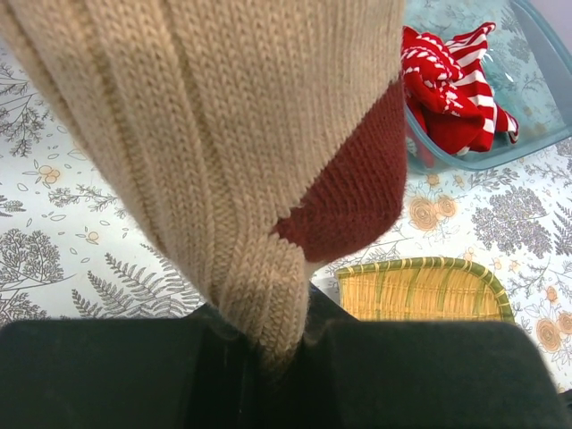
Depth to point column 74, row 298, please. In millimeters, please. 278 millimetres.
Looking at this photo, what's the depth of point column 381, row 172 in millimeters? 71 millimetres.
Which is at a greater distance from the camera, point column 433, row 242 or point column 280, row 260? Point column 433, row 242.
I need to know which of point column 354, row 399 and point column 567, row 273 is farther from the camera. Point column 567, row 273.
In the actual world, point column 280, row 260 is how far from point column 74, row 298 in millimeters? 276 millimetres.
